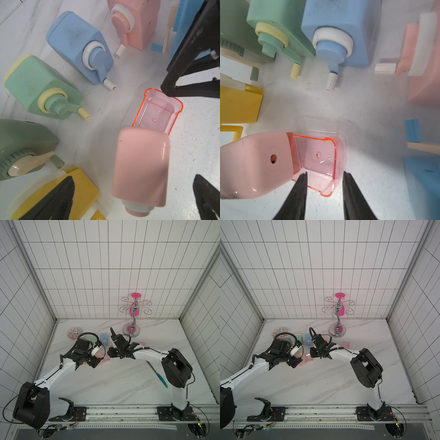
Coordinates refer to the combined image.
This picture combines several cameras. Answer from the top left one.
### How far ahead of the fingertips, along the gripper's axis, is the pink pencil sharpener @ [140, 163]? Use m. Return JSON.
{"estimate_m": 0.017}

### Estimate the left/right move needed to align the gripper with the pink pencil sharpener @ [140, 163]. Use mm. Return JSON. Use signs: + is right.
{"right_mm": 11}

